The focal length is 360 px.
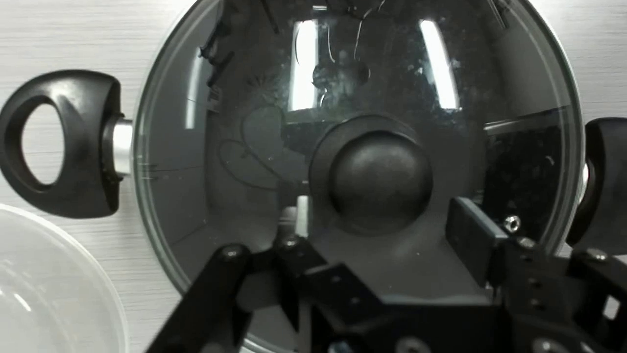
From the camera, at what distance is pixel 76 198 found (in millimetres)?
199

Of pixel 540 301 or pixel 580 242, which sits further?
pixel 580 242

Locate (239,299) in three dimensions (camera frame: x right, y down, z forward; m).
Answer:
(-0.022, 0.036, 0.105)

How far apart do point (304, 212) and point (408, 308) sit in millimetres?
61

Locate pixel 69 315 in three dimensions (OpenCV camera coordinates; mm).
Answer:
(-208, 118, 307)

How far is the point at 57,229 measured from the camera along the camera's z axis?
30.4 cm

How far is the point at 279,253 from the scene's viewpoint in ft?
0.381

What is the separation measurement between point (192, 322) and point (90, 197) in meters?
0.150

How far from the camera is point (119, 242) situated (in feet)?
1.025

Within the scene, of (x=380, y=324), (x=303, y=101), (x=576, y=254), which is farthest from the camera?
(x=303, y=101)

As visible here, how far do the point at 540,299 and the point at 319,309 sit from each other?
5.5 centimetres

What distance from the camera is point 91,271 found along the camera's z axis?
0.311 meters

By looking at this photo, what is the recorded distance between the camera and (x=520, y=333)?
3.03 inches

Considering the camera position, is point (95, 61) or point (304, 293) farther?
point (95, 61)

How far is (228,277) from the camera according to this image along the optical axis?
10.3cm

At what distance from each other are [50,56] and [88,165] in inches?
6.11

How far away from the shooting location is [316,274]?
0.098 metres

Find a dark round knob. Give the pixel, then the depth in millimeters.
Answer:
(382, 184), 173 millimeters
